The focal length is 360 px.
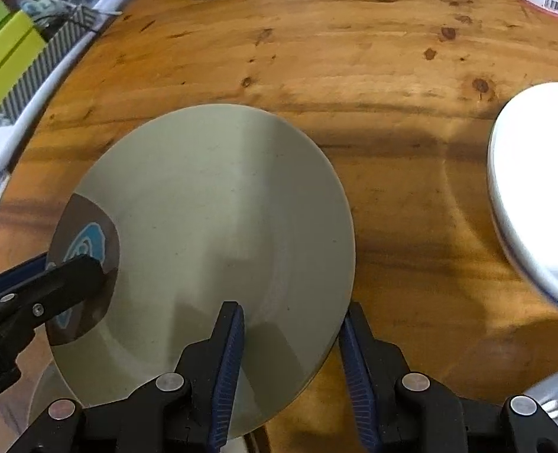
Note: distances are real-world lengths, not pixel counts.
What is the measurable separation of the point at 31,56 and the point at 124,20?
0.161 meters

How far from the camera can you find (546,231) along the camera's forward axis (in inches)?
4.99

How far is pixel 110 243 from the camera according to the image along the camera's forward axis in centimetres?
16.0

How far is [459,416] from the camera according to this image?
0.061 meters

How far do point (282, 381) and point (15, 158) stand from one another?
481 mm

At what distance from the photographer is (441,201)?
18.2 cm

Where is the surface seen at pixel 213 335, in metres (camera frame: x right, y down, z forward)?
(-0.019, 0.031, 0.099)

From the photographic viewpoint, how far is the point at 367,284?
0.175 m

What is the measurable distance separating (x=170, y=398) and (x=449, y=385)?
129mm

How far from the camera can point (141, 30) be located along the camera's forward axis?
37.4cm

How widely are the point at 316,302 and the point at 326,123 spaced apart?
0.474ft

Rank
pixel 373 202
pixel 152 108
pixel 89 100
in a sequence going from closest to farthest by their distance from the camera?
pixel 373 202, pixel 152 108, pixel 89 100

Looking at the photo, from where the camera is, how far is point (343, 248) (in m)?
0.117

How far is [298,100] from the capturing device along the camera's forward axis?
24.3 centimetres

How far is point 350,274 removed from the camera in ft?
0.368

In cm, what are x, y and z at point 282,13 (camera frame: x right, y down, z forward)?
(0.2, -20.2, 30.3)

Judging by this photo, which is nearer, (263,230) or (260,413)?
(260,413)

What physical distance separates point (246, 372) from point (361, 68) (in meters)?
0.219

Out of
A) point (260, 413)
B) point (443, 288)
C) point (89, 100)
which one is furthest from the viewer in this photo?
point (89, 100)

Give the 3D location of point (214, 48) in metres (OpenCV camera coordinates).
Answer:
(-0.060, -0.165, 0.304)

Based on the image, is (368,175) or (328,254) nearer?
(328,254)

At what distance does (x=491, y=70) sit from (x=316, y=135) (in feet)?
0.461
